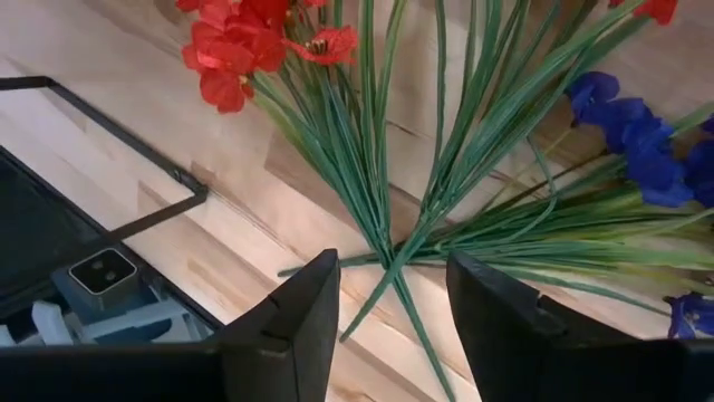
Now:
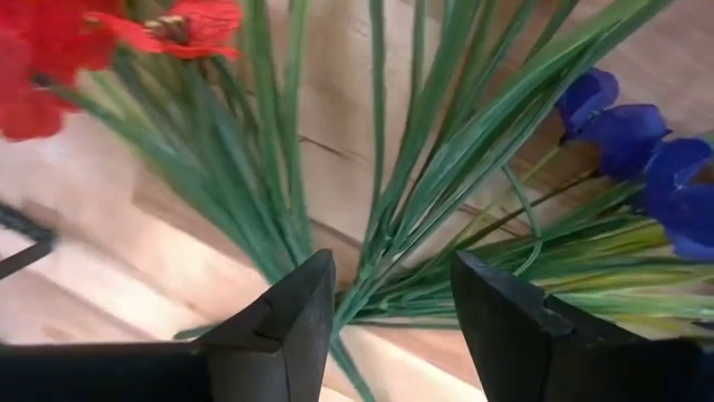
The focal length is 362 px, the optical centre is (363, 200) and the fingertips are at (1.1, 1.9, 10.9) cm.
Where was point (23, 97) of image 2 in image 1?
[234, 85]
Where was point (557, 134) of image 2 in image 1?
[569, 119]
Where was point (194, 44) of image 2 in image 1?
[329, 56]
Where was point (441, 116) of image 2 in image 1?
[483, 108]
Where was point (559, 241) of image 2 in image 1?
[569, 202]
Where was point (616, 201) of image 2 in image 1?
[612, 171]
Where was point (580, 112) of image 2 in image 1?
[577, 102]
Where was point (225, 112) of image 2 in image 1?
[340, 101]
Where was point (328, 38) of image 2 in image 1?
[410, 53]
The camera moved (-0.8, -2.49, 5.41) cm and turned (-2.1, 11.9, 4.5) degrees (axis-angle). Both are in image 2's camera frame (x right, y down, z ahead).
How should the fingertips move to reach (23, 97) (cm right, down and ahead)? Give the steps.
Match in image 1: (234, 85)
Lens distortion: small
Without the rotation = (234, 85) rotated by (2.1, -11.9, -4.5) degrees = (128, 72)
Parallax in x = 128 - 23 = 105 px
Pixels from centre = 128 - 363 = -235 px
Depth = (focal length × move right - pixels from centre × move ahead) / parallax = (362 × (-0.8) - (-235) × 5.41) / 105 = (-289.6 - (-1271.35)) / 105 = 981.75 / 105 = 9.3 cm
Right of the camera = (x - centre x) × depth / focal length = (23 - 363) × 9.3 / 362 = -8.7 cm
Down from the camera = (y - centre y) × depth / focal length = (97 - 200) × 9.3 / 362 = -2.6 cm
Offset = (right, down, depth) - fingertips = (-8.7, -2.6, 9.3) - (1.1, 1.9, 10.9) = (-9.8, -4.5, -1.6) cm
Between the fingers? no
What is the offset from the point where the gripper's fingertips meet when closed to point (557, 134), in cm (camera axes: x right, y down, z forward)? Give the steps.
Match in image 1: (569, 119)
Lens distortion: small
Without the rotation = (569, 119) rotated by (2.1, -11.9, -4.5) degrees = (474, 101)
Parallax in x = 474 - 557 = -83 px
Pixels from centre = 474 - 363 = 111 px
Depth = (focal length × move right - pixels from centre × move ahead) / parallax = (362 × (-0.8) - 111 × 5.41) / (-83) = (-289.6 - 600.51) / (-83) = -890.11 / (-83) = 10.7 cm
Right of the camera = (x - centre x) × depth / focal length = (557 - 363) × 10.7 / 362 = 5.7 cm
Down from the camera = (y - centre y) × depth / focal length = (134 - 200) × 10.7 / 362 = -2.0 cm
Offset = (right, down, depth) - fingertips = (5.7, -2.0, 10.7) - (1.1, 1.9, 10.9) = (4.6, -3.9, -0.2) cm
Between the fingers? no
